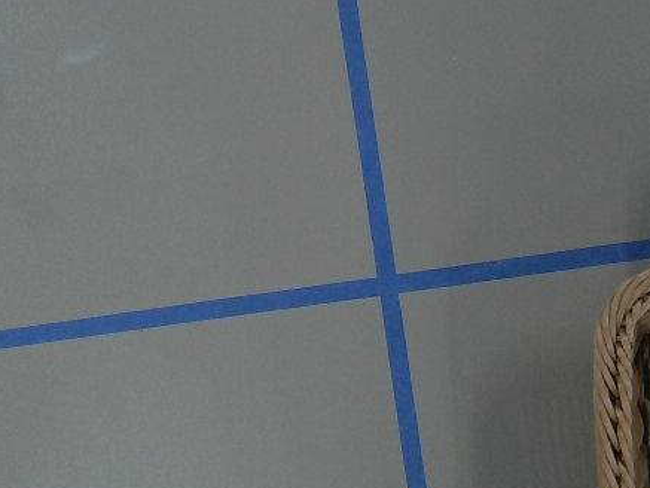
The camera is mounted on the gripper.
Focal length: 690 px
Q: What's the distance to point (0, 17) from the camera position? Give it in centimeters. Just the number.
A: 37.3
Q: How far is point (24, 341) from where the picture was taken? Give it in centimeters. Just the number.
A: 37.9
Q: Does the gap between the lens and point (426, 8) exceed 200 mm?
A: yes
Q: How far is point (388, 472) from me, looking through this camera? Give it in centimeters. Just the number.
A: 36.7
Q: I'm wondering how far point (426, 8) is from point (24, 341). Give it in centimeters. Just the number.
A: 28.0
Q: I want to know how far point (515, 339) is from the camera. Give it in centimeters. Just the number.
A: 36.0
